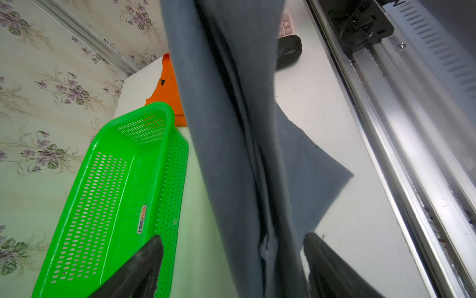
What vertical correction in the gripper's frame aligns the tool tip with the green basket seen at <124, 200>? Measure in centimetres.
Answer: Down by 20.9 cm
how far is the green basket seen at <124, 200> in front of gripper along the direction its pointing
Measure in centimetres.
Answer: 25.1 cm
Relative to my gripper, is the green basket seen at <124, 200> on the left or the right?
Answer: Left
